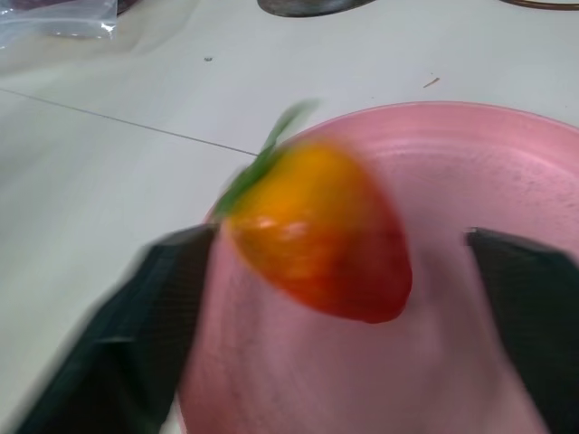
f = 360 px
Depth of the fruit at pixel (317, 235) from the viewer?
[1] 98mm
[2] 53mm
1
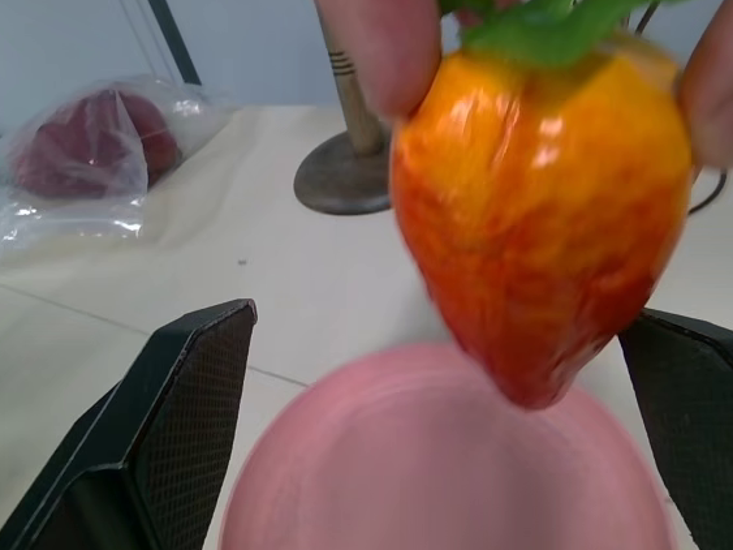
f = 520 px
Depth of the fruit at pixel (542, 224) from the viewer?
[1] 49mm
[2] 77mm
2
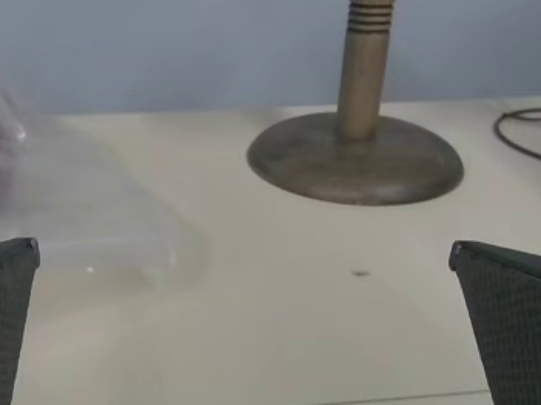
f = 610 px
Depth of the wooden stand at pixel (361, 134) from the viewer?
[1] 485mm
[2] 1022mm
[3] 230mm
1
